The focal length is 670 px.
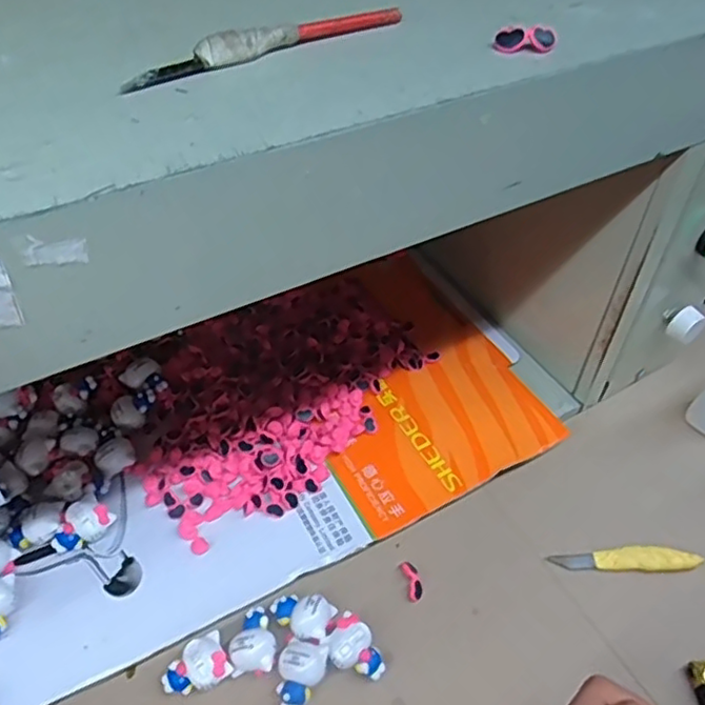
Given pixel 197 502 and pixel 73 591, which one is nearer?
pixel 73 591

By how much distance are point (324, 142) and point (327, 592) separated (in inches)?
10.67

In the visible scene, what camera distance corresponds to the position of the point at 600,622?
1.295 ft

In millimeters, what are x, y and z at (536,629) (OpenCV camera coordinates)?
(107, 162, 392)

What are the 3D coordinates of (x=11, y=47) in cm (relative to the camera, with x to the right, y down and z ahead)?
(-13.0, -11.6, 25.5)

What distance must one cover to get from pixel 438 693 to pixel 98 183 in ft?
1.024

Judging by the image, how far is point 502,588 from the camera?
15.98 inches

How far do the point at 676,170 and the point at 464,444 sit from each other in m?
0.210

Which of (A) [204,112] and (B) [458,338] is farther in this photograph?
(B) [458,338]

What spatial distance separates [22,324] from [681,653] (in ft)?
1.254

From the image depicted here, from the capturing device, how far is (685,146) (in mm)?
336

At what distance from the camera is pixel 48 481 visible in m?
0.429

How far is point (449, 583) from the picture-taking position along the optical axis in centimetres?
40.5

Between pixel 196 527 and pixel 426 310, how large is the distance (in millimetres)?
249

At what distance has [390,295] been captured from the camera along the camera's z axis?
0.553 metres

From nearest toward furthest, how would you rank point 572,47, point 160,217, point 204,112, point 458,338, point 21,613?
point 160,217, point 204,112, point 572,47, point 21,613, point 458,338

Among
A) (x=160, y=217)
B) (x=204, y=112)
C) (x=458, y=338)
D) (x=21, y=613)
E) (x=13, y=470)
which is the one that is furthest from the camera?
(x=458, y=338)

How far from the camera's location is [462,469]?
0.443m

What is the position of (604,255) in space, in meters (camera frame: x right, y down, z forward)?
(0.153, -0.059, 0.407)

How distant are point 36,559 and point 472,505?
0.269 metres

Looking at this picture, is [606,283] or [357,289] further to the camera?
[357,289]

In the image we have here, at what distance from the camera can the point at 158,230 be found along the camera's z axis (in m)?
0.210

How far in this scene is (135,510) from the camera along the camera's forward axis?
0.420 metres
